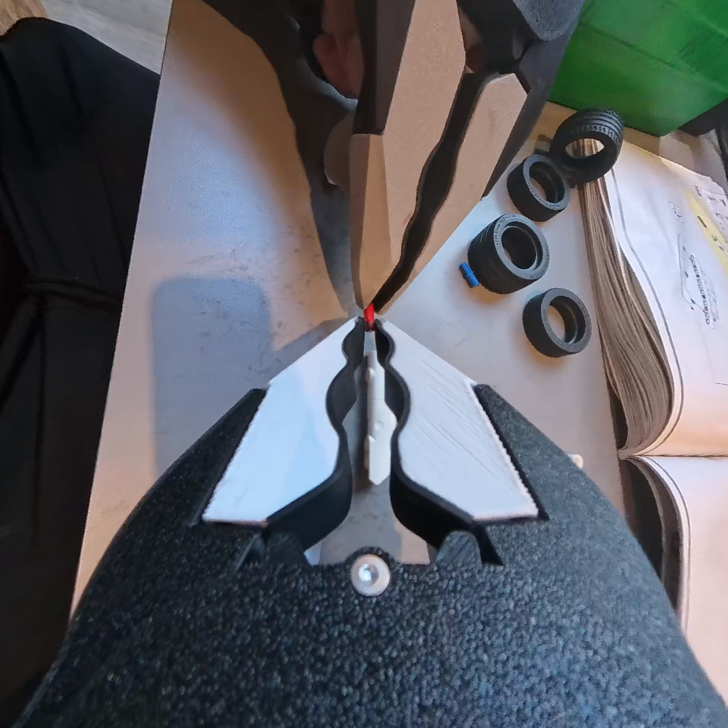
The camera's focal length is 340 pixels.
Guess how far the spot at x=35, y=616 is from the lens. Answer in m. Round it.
0.18 m
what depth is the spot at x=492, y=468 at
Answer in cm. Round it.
7 cm
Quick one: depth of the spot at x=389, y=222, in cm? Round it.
12 cm
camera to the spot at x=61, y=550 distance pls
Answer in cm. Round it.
19 cm
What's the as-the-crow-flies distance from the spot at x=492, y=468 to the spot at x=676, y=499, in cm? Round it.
19 cm
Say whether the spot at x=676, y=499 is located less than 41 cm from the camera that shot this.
yes
